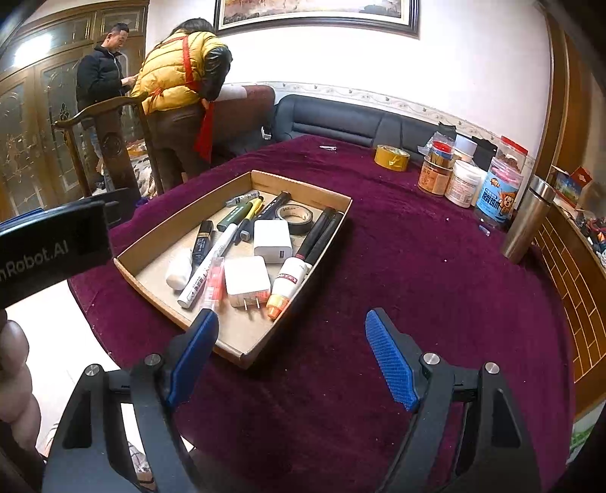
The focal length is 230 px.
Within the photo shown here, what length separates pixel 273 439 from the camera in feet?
0.457

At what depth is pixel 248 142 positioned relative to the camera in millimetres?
1470

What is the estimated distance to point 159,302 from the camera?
187 millimetres

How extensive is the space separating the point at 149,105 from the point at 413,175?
104.1 cm

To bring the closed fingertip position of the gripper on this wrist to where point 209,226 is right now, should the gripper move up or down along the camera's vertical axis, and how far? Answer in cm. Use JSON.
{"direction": "up", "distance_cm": 6.8}

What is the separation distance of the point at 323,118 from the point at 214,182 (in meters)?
1.356

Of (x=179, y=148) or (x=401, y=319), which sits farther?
(x=179, y=148)

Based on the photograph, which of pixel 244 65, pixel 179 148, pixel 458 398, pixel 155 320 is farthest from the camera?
pixel 244 65

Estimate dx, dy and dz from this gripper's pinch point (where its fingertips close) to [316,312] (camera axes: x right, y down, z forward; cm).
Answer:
(2.6, 3.1, 11.3)

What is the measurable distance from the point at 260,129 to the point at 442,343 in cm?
181.2

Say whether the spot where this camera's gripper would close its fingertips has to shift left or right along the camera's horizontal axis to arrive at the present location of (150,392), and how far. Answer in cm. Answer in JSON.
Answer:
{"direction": "left", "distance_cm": 4.5}

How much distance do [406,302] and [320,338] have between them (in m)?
0.121

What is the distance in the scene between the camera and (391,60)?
45.80 inches

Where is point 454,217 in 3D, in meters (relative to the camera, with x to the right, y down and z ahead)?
(0.372, -0.073, 0.435)

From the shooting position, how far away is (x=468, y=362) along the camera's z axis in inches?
7.37

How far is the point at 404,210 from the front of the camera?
1.399 feet

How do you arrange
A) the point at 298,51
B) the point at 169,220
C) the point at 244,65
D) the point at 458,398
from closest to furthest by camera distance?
1. the point at 458,398
2. the point at 169,220
3. the point at 298,51
4. the point at 244,65

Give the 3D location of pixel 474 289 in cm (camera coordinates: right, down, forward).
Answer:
(28.1, 6.1, 27.4)

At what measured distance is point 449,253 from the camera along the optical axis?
336mm

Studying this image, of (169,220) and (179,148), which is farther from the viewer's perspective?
(179,148)

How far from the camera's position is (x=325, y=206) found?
15.29 inches

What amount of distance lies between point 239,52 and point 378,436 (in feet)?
8.346

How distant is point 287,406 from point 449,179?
1.990ft

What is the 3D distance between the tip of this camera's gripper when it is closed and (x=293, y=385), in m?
0.096

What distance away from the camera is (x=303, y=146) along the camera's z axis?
693mm

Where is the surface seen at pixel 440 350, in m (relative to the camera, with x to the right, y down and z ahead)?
(0.167, 0.112, 0.204)
